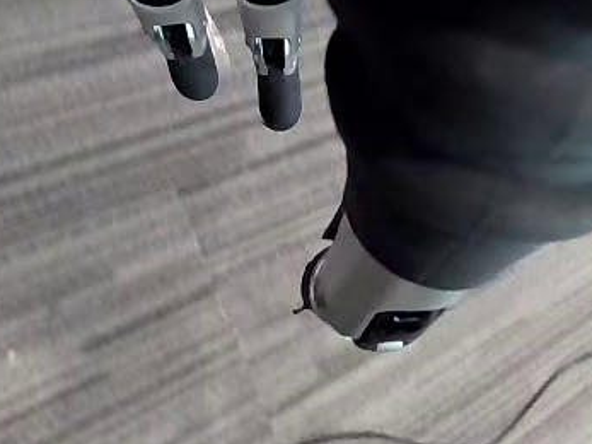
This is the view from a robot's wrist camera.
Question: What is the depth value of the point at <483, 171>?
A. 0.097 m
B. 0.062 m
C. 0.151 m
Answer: B

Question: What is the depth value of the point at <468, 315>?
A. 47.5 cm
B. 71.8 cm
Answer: B

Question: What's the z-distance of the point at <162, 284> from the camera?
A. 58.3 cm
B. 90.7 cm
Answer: A

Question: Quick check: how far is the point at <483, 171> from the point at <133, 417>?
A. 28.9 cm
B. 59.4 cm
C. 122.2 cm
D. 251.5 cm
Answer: B

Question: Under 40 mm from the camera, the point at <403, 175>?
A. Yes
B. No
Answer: B

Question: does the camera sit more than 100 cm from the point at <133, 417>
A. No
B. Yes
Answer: A

